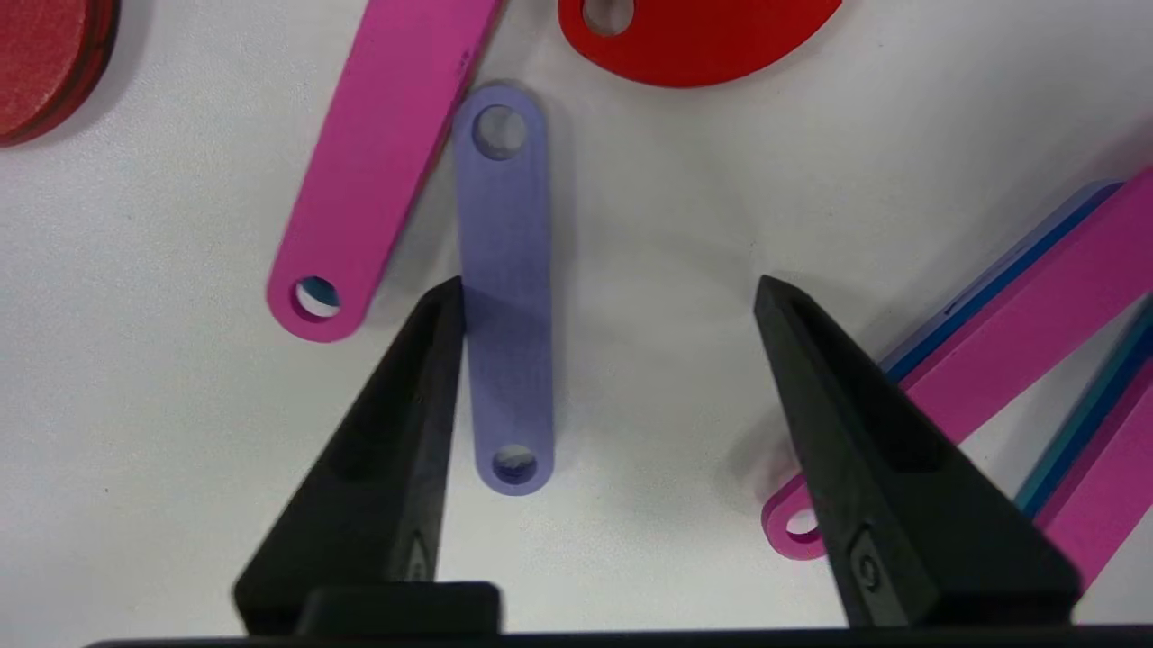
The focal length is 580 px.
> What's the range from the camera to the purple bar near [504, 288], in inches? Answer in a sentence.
The photo places the purple bar near [504, 288] at a depth of 4.7in.
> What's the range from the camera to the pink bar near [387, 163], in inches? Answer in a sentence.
The photo places the pink bar near [387, 163] at a depth of 4.2in.
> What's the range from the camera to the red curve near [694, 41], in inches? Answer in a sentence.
The photo places the red curve near [694, 41] at a depth of 4.2in.
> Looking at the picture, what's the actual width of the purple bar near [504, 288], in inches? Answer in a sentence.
The breadth of the purple bar near [504, 288] is about 0.7in.
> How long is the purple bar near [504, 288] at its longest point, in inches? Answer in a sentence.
Lengthwise, the purple bar near [504, 288] comes in at around 3.5in.
